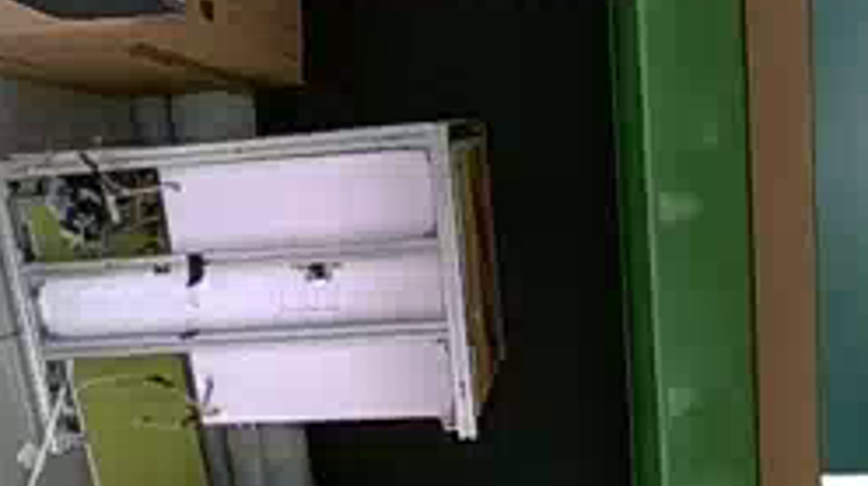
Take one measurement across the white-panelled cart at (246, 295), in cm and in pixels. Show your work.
Physical size: about 33.3 cm
Edge pixels: (235, 145), (257, 424)
Apparent size = sqrt((257 - 235)^2 + (424 - 145)^2) = 280 px
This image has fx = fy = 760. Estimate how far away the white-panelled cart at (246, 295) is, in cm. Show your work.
Depth = focal length * physical size / apparent size = 760 * 33.3 / 280 = 90.4 cm
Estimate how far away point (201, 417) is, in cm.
91.3
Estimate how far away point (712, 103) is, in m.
0.437
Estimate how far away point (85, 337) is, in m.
0.899
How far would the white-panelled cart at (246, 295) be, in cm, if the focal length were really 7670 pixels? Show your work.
Depth = focal length * physical size / apparent size = 7670 * 33.3 / 280 = 912.2 cm
